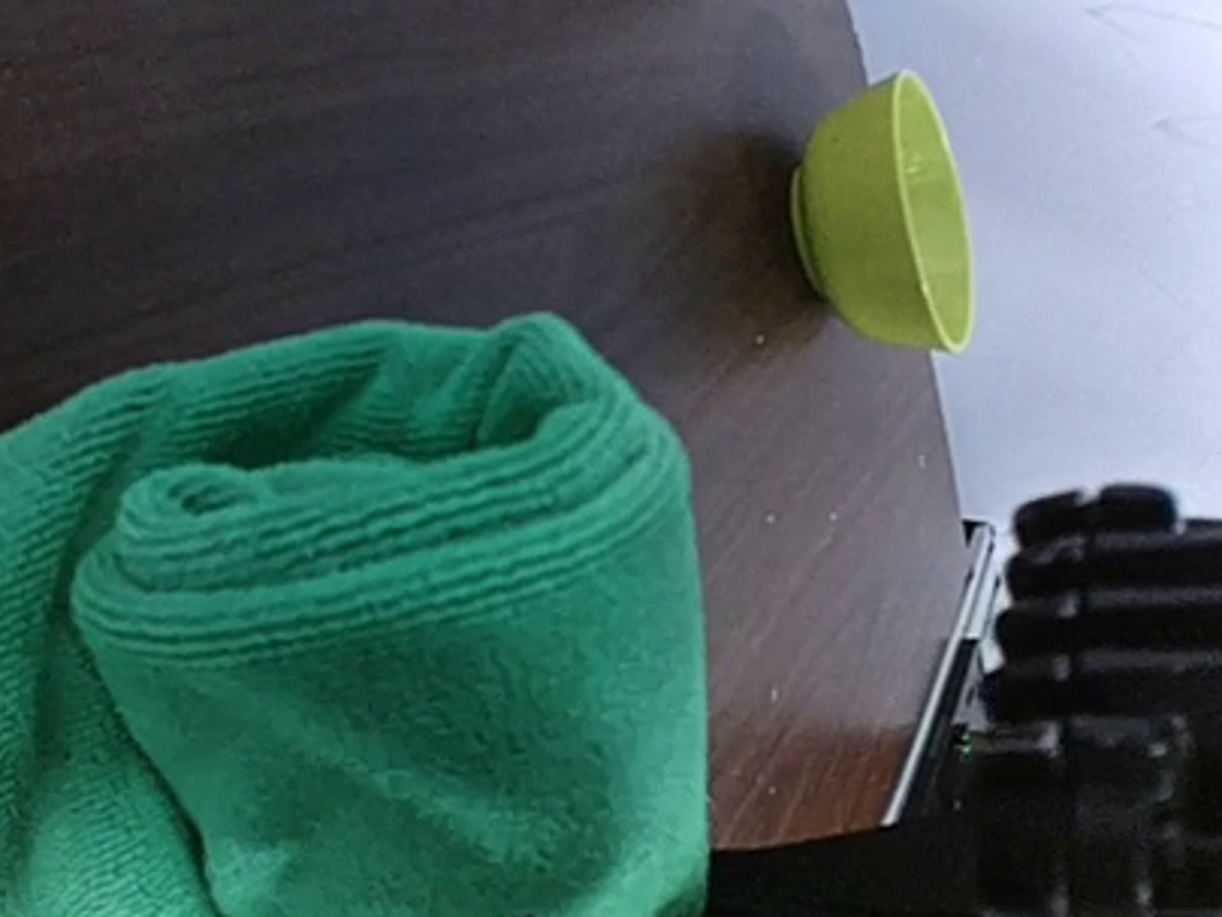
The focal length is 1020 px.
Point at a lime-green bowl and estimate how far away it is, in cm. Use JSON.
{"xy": [873, 188], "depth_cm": 34.2}
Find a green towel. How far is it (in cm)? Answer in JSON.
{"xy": [264, 677], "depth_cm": 9.4}
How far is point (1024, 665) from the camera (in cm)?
6.1
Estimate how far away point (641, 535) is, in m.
0.10
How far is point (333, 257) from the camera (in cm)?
17.5
